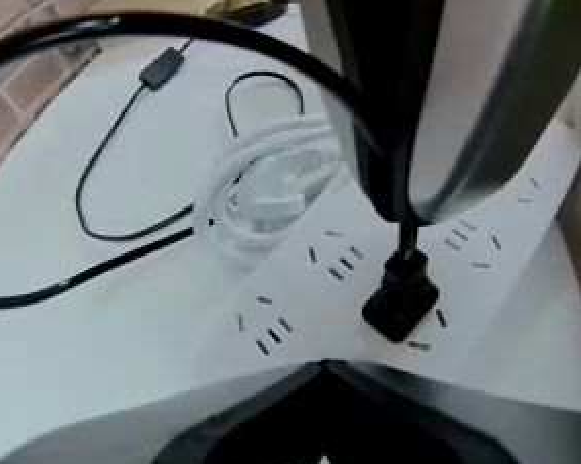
Question: Where in the image do you see a power strip, and how far from the camera (in m)? (Use "N/A" if it's out of view.)
Answer: x=303, y=287, 0.129 meters

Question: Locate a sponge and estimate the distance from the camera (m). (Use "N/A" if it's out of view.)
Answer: N/A

Question: If I'm looking through this camera, how far away is the surface at x=246, y=330 (m)?
Answer: 0.126 meters

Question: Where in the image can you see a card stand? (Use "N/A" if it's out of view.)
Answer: N/A

Question: Give the pixel coordinates of a plug. (Use "N/A" if it's out of view.)
Answer: x=401, y=303

Question: Where along the depth axis is the surface at x=140, y=217, counting from the camera (m)?
Answer: 0.217 meters

